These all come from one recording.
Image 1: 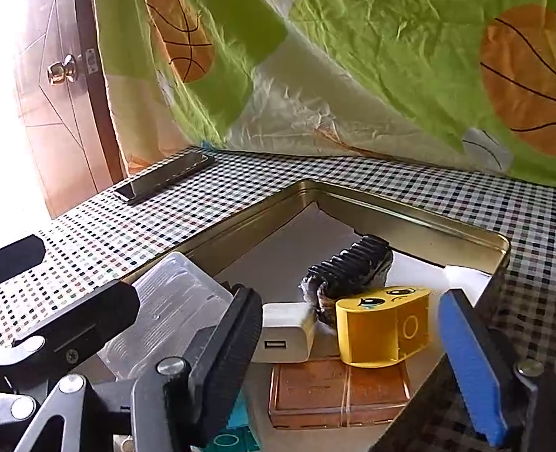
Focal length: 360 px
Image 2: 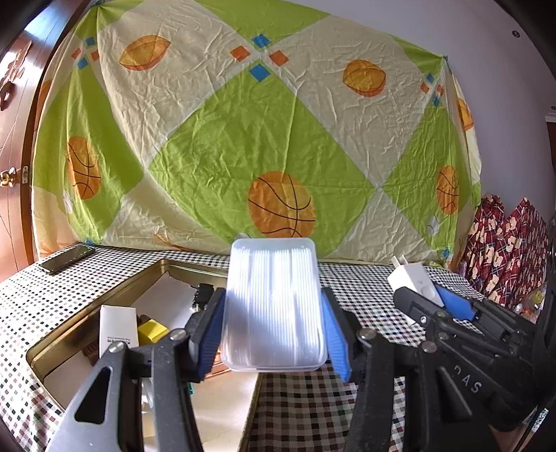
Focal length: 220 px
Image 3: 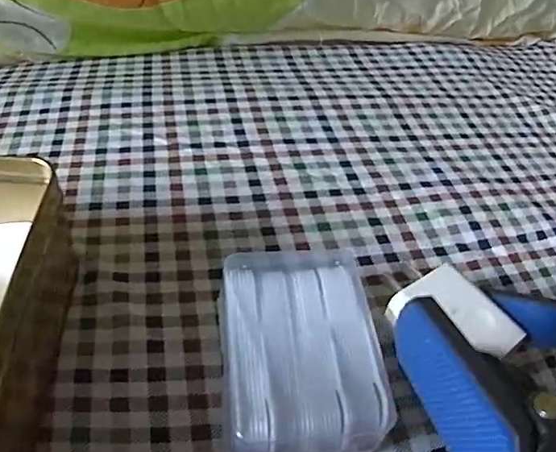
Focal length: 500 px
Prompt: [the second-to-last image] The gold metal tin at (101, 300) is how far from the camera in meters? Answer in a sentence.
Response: The gold metal tin at (101, 300) sits about 0.179 meters away.

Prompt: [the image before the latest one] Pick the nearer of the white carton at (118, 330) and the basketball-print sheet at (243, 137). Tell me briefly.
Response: Going with the white carton.

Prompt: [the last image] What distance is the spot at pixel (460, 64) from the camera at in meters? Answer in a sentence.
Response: That's 0.396 meters.

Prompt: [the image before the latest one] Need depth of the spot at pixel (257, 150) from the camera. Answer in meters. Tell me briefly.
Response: Somewhere near 0.435 meters.

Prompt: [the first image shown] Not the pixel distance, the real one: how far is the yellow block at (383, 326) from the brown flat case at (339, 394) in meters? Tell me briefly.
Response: About 0.042 meters apart.

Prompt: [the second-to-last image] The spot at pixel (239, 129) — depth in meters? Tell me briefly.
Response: Around 0.418 meters.

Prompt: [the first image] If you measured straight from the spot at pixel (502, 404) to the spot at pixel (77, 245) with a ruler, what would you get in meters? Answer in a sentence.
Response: It's about 0.458 meters.

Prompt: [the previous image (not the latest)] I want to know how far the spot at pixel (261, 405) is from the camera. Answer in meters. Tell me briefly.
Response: Looks like 0.144 meters.

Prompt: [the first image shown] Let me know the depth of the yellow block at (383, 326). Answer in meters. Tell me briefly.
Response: Around 0.173 meters.

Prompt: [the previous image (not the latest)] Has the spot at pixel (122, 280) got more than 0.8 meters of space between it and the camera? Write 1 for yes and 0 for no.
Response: 0

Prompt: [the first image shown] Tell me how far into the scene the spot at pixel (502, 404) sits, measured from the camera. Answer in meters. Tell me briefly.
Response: Around 0.059 meters.

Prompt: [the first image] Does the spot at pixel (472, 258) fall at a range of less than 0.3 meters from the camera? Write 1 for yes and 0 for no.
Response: 1

